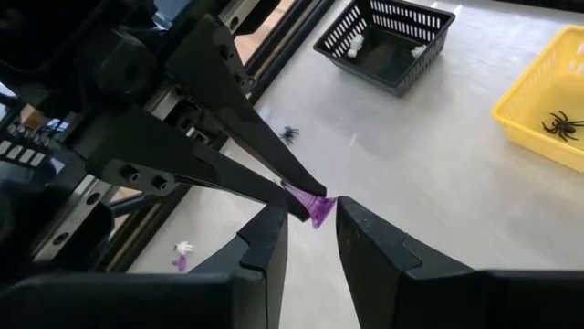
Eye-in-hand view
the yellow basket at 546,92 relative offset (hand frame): Right by 25.8 cm, up by 1.7 cm, forward by 21.9 cm
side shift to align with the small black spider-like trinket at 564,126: Right by 26.2 cm
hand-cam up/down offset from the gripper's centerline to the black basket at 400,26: Up by 9.2 cm
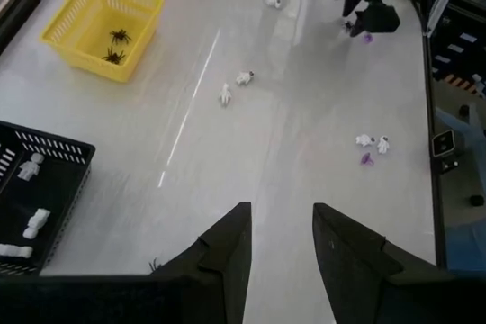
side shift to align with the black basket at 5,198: Left by 30.9 cm
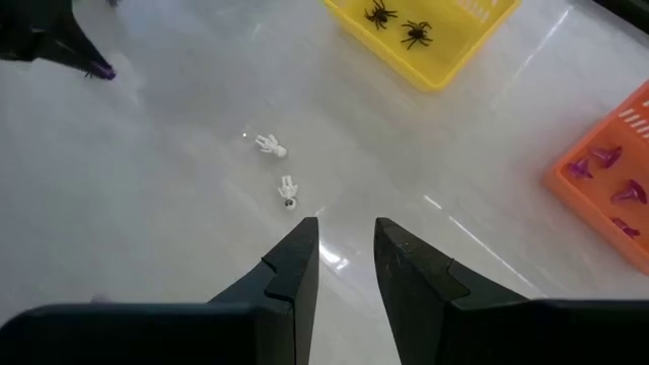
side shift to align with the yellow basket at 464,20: Right by 13.4 cm
